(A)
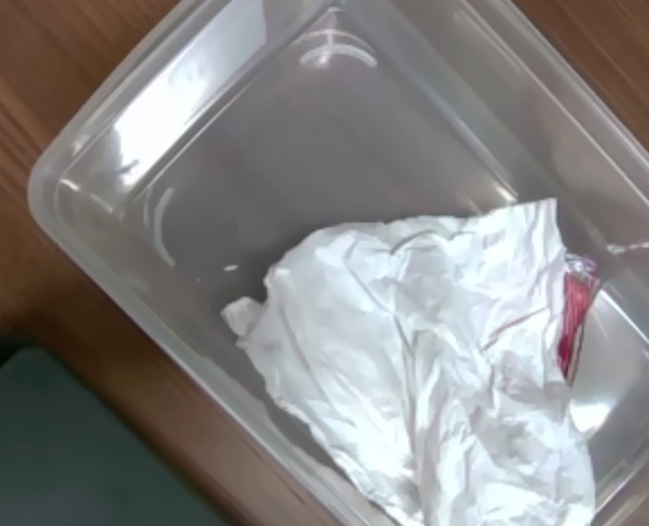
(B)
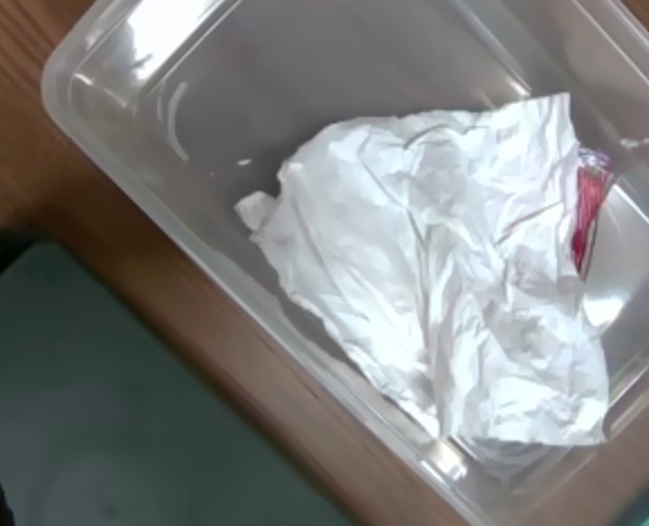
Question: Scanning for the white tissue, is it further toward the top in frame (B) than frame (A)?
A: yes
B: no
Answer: A: yes

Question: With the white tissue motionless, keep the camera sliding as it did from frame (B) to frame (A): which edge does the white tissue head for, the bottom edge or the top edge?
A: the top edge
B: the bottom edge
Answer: B: the bottom edge

